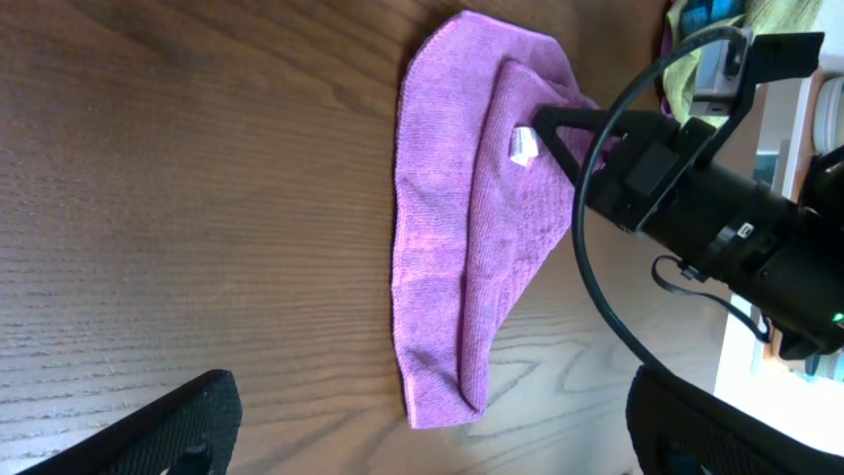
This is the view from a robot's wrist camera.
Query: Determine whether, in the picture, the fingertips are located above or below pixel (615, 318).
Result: Below
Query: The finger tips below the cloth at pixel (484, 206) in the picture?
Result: Yes
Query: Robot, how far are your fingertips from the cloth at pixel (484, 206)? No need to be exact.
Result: About 22 cm
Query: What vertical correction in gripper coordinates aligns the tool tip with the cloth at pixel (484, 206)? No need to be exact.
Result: Down by 4 cm
